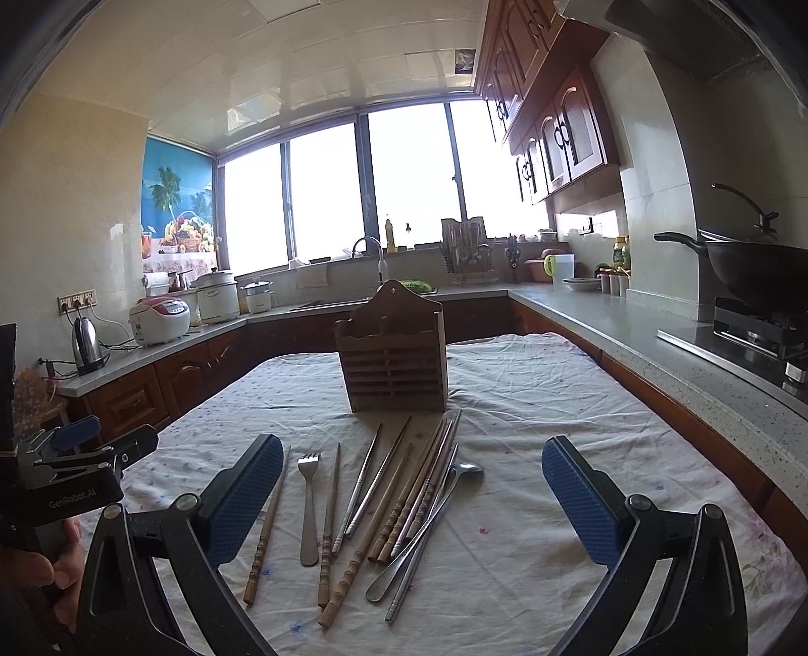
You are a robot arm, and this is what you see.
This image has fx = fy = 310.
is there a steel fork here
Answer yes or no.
Yes.
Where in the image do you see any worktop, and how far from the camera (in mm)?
(556,404), 404 millimeters
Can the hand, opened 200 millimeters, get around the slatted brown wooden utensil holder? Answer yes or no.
Yes.
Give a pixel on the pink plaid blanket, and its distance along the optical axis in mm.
Not in view.
